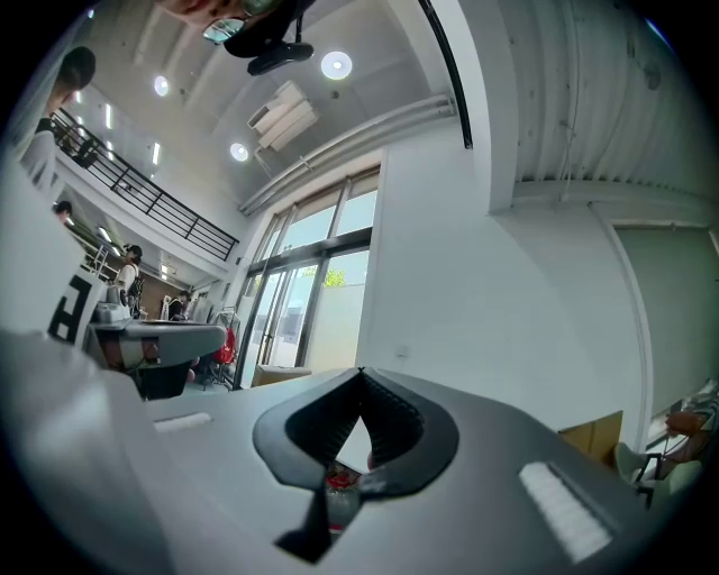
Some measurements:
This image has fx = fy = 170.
camera-to-spot at pixel <251, 211> minus camera-to-spot at pixel <436, 134>?
[a] 4.1 feet [b] 1.9 feet [c] 0.9 feet [d] 9.0 feet
-> [d] 9.0 feet
camera-to-spot at pixel <226, 213> minus camera-to-spot at pixel <399, 206>?
[a] 17.8 feet [b] 8.5 feet [c] 4.0 feet [d] 37.4 feet
-> [b] 8.5 feet
camera-to-spot at pixel <233, 289> minus camera-to-spot at pixel <407, 231>?
[a] 6.2 feet [b] 10.0 feet [c] 16.2 feet
-> [a] 6.2 feet
What's the distance from my viewpoint to the spot at pixel <412, 289>?
[a] 35.8 feet [b] 4.3 feet [c] 8.7 feet [d] 17.6 feet
-> [b] 4.3 feet
Please estimate how far the spot at pixel <412, 289> lies from the spot at pixel <399, 206>.
[a] 3.3 feet [b] 7.2 feet
-> [a] 3.3 feet
